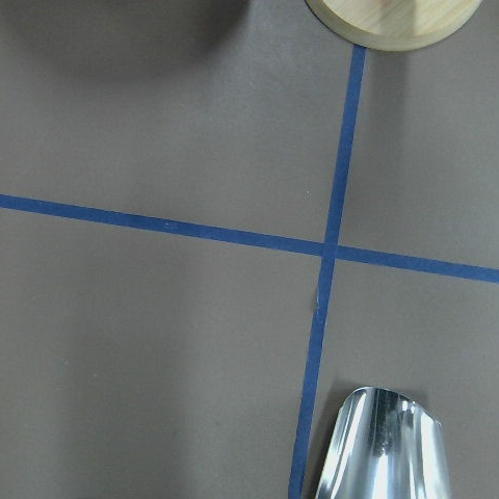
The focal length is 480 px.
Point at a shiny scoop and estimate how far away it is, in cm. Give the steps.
Pixel: (385, 454)
Edge pixels: (331, 442), (443, 442)
Apparent span = 443 - 331 = 112 px
Actual span ~ 7.9 cm
Depth = focal length * actual span / apparent span = 480 * 7.9 / 112 = 33.9 cm
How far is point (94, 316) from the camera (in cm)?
35.7
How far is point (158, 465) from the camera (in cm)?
35.0
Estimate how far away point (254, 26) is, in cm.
36.7
